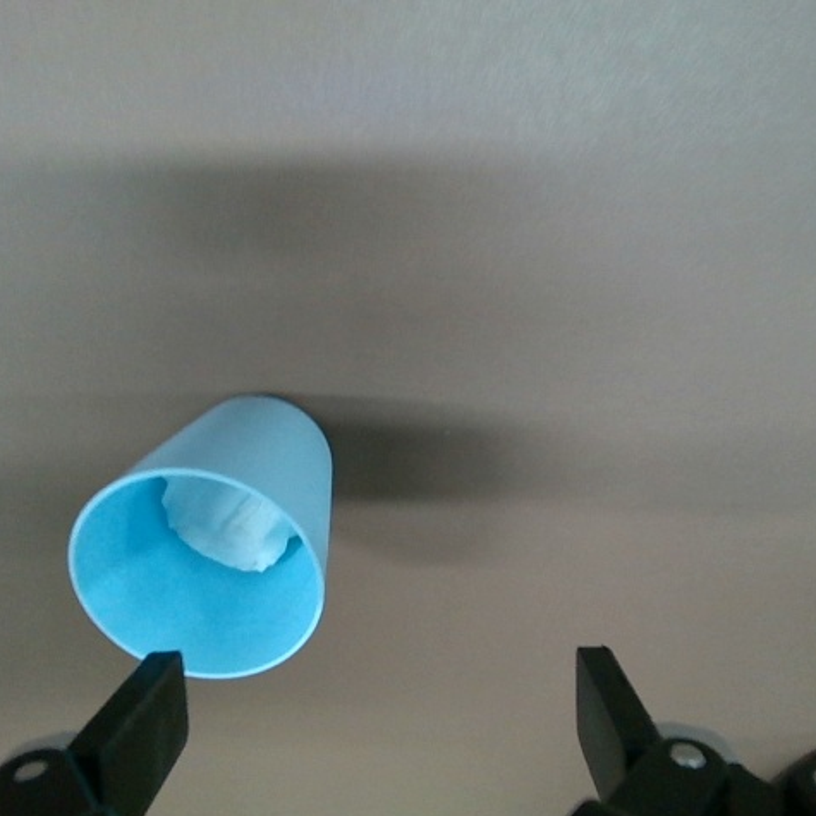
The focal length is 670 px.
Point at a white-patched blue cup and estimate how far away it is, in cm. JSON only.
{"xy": [153, 593], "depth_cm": 23.1}
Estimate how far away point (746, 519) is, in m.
0.28
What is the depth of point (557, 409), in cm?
25.8
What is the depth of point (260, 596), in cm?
24.0
